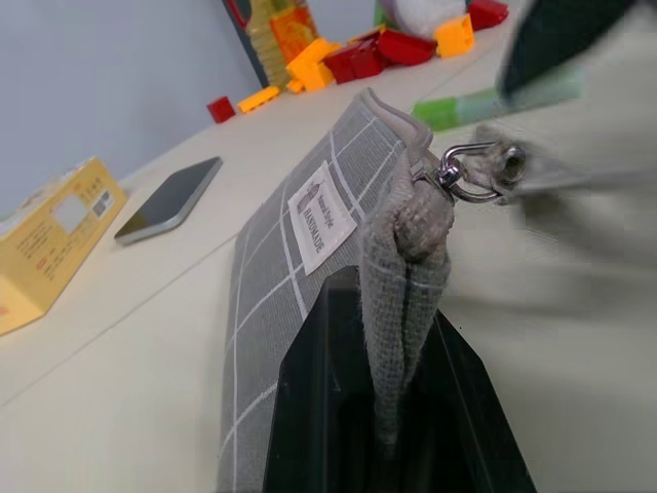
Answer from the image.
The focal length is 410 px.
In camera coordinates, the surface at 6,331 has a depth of 31 cm.
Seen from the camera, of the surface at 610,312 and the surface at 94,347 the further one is the surface at 94,347.
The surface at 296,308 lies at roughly 12 cm from the camera.
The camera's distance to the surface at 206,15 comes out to 80 cm.
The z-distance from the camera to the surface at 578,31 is 12 cm.
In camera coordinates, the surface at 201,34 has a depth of 80 cm.
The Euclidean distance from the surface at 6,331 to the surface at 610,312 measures 38 cm.
